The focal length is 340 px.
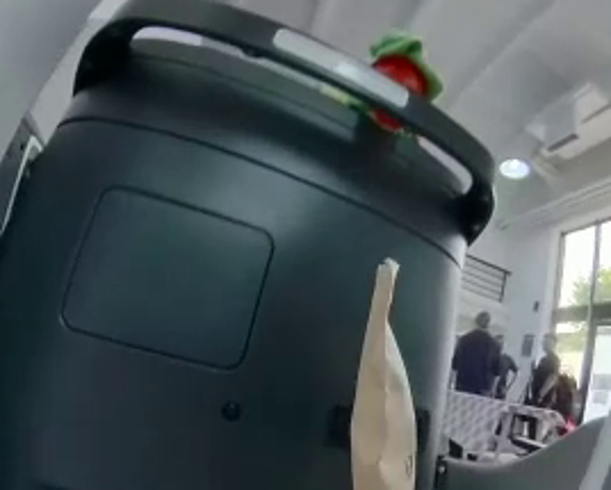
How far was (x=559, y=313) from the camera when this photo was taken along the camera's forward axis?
4.880 m

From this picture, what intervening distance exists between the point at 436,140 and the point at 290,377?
0.866 ft

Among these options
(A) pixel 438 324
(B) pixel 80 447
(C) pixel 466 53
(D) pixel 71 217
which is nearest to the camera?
(B) pixel 80 447

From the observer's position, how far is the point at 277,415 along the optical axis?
273 mm

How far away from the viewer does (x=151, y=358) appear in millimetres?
265

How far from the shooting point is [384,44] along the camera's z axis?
1.232ft

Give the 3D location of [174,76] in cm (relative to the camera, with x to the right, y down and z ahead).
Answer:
(-13.2, -16.9, 34.0)

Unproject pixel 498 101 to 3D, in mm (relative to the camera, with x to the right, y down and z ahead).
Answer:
(2904, -2417, 4868)

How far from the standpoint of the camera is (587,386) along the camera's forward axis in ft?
12.621

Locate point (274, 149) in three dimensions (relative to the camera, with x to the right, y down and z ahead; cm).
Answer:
(-3.0, -9.2, 33.8)

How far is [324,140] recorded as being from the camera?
1.168 ft

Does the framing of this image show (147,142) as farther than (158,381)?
Yes

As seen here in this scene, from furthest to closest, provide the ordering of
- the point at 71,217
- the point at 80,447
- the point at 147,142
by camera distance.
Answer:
the point at 147,142 → the point at 71,217 → the point at 80,447

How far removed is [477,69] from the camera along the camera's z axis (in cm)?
456.9

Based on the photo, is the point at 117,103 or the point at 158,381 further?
the point at 117,103

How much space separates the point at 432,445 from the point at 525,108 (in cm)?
601.3

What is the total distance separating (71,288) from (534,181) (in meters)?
6.970

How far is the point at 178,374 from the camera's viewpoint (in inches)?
10.45

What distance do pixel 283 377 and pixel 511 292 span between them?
22.340 ft

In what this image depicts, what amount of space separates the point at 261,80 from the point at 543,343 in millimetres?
6276

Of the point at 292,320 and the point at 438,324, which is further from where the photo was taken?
the point at 438,324

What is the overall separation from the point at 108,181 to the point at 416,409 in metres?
0.370

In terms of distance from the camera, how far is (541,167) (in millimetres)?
5225
